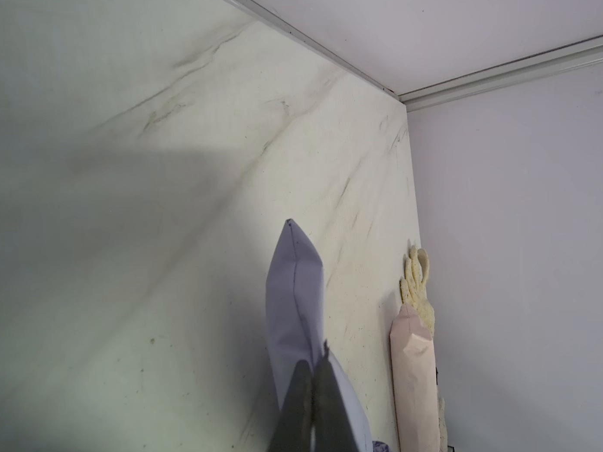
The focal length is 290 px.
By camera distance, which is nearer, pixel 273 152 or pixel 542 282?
pixel 273 152

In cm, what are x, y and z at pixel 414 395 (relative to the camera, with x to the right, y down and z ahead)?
(13.3, 18.5, 34.4)

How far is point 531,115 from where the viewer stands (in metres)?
0.477

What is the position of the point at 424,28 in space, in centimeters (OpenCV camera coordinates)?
(13.6, -20.4, 30.5)

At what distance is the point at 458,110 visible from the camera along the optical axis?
53.5 centimetres

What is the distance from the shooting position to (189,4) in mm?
147

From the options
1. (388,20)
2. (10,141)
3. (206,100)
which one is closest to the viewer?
(10,141)

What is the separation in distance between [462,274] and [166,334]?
59.8 centimetres

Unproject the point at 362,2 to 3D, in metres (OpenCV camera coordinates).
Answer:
(0.052, -0.178, 0.238)

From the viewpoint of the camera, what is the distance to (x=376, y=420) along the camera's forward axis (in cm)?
31.8

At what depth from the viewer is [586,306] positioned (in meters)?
0.485

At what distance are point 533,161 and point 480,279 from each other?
8.89 inches

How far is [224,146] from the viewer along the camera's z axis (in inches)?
6.38

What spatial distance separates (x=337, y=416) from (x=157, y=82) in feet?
0.459

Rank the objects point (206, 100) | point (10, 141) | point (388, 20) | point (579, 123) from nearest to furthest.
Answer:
point (10, 141) < point (206, 100) < point (388, 20) < point (579, 123)

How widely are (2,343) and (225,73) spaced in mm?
142

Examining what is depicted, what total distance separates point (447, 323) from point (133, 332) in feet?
2.117

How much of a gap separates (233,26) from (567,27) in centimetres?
45.2

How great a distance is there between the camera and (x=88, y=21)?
4.35 inches

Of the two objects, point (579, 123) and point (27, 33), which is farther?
point (579, 123)

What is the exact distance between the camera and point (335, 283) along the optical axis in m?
0.259

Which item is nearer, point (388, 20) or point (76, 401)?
point (76, 401)

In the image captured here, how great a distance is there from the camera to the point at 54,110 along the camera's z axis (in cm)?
10.2
